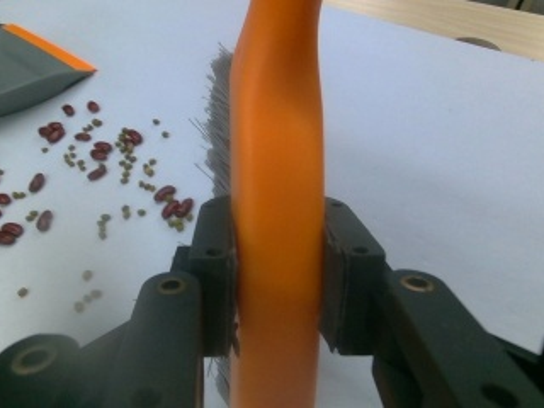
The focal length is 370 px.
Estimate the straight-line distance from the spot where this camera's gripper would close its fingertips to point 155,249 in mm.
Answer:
138

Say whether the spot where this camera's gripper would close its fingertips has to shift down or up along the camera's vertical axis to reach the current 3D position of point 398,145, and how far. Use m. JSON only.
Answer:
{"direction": "up", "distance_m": 0.047}

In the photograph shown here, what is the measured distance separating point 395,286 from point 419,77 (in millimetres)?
274

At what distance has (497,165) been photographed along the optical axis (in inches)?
9.79

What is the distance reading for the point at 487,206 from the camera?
232mm

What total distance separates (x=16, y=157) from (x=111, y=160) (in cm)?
8.8

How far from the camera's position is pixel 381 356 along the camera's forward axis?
7.2 cm

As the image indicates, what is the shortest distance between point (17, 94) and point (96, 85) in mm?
66

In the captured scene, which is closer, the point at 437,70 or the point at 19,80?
the point at 437,70

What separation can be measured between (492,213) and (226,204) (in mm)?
191

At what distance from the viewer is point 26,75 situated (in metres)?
0.348

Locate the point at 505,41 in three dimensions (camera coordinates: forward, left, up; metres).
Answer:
(0.349, -0.208, 0.145)

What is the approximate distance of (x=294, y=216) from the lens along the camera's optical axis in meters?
0.084

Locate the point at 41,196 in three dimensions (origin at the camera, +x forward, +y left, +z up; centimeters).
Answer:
(25.9, 17.2, 0.6)

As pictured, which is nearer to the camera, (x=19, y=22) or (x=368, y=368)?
(x=368, y=368)

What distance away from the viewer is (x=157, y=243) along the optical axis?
23.0 centimetres

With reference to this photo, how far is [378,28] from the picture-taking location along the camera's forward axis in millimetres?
346

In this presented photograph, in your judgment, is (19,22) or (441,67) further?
(19,22)

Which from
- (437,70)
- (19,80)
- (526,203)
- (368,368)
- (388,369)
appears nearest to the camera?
(388,369)

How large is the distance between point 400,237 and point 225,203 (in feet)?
0.493

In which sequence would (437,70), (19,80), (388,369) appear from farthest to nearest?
(19,80), (437,70), (388,369)

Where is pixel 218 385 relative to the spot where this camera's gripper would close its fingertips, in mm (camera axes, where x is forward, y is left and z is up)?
(70, 25, -84)

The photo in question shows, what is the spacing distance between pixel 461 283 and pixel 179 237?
16.3 cm

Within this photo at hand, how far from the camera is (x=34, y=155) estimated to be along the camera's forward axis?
28.4cm

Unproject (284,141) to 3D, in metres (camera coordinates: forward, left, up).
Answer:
(0.081, -0.003, 0.013)

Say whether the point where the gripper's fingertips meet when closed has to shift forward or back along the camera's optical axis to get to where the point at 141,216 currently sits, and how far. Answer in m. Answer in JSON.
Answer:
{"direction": "forward", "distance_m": 0.130}

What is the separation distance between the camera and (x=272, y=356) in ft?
0.286
